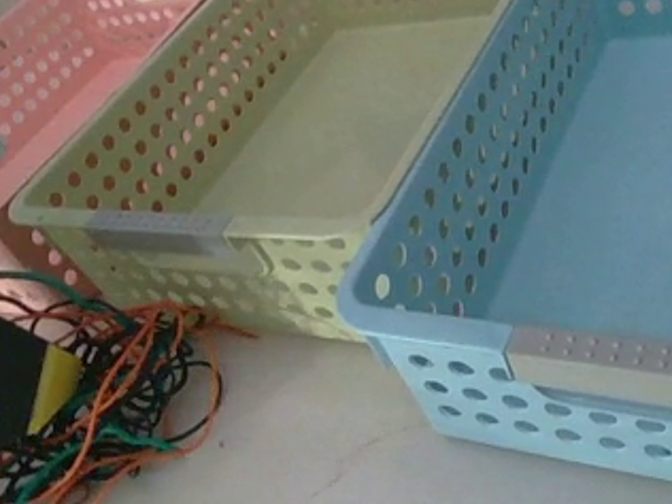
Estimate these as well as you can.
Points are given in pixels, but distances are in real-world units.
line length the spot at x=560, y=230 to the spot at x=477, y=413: 11.6 cm
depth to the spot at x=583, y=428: 26.1 cm
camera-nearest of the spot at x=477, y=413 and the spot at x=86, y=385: The spot at x=477, y=413
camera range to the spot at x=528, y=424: 27.6 cm
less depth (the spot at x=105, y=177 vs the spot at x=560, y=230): The spot at x=560, y=230
